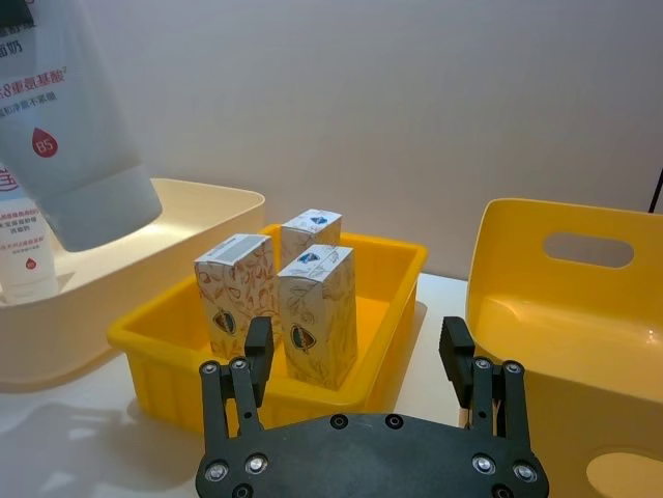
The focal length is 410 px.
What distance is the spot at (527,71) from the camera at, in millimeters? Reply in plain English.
From the lens, the spot at (527,71) is about 403 mm away.
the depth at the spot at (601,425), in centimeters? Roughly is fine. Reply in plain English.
From the lens, the spot at (601,425) is about 16 cm away.
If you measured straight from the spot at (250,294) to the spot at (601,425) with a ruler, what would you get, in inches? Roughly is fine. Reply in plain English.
From the spot at (250,294) to the spot at (601,425) it is 9 in.
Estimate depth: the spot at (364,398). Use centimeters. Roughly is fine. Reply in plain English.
Along the camera's viewing axis, the spot at (364,398) is 22 cm out.
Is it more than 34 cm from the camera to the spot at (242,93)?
yes
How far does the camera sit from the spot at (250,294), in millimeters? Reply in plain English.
The z-distance from the camera to the spot at (250,294) is 312 mm.
